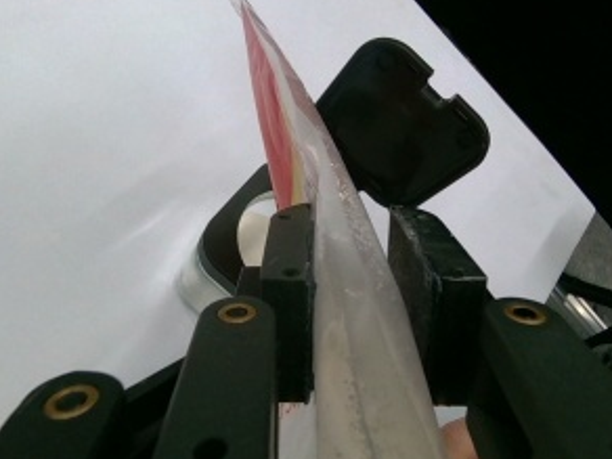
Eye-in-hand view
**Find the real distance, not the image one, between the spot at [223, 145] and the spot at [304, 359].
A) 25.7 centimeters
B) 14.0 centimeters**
A

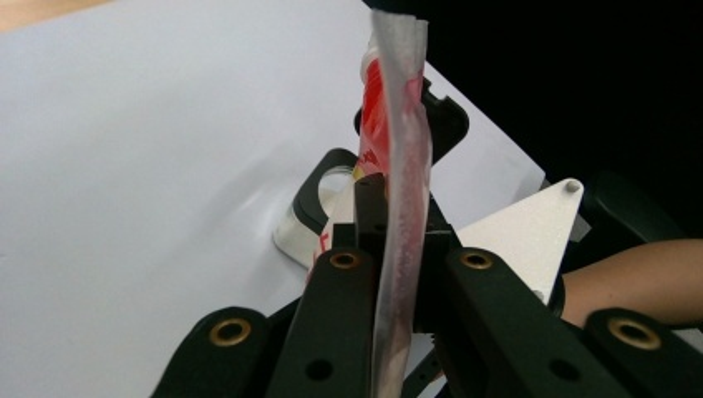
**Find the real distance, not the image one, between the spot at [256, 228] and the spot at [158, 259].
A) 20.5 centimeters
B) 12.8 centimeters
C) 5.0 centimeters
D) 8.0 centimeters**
D

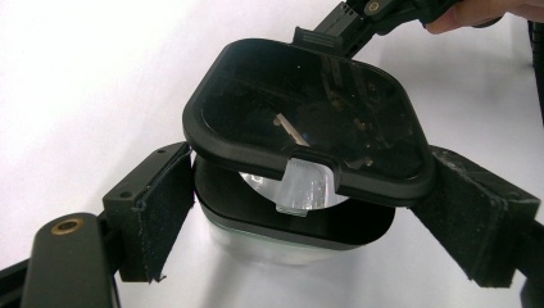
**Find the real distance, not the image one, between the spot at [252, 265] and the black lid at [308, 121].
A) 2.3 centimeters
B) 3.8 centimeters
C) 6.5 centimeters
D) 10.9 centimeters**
D

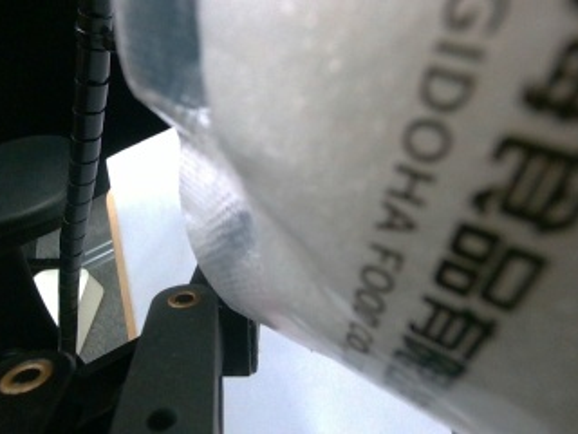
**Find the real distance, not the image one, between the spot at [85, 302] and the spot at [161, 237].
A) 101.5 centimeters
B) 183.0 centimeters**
A

